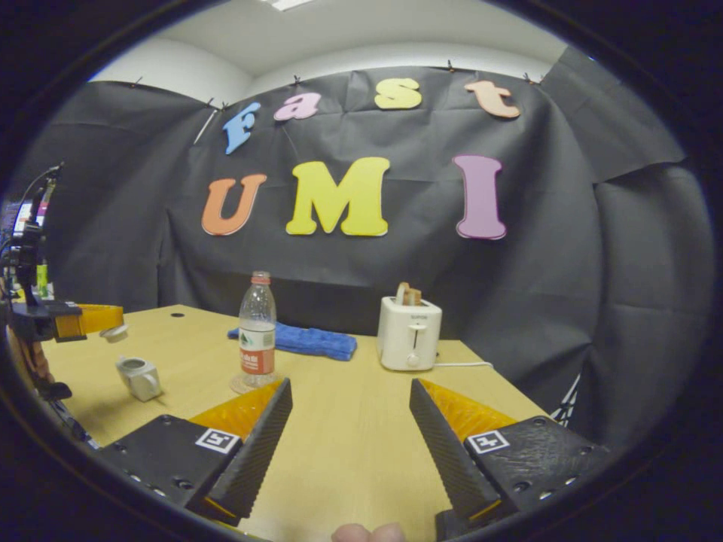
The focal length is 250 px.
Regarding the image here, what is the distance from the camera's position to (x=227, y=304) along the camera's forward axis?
84.0cm

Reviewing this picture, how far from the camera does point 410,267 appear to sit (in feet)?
2.309

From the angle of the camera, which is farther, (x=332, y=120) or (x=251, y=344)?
(x=332, y=120)

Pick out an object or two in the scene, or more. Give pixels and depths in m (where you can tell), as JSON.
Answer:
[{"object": "bottle", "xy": [256, 323], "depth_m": 0.355}, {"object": "toaster", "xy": [409, 332], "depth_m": 0.489}, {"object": "lid", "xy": [114, 332]}, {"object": "pot", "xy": [138, 377]}]

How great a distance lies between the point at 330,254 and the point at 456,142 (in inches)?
24.68

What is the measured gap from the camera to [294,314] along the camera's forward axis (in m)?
0.782

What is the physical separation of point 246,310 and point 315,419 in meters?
0.228

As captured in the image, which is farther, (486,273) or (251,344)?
(486,273)

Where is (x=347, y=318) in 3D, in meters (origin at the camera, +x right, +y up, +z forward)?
(-0.044, -0.174, 0.758)

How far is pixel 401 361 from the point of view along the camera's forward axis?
0.497 meters

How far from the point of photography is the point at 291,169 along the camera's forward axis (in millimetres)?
810

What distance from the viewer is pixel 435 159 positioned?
2.283ft

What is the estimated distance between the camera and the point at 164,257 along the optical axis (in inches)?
36.38

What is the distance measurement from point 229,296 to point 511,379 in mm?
1069

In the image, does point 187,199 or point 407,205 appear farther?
point 187,199

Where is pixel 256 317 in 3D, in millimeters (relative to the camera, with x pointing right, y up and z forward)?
(-170, -85, 357)

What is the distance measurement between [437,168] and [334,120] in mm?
481

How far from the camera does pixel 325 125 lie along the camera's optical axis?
0.796 m
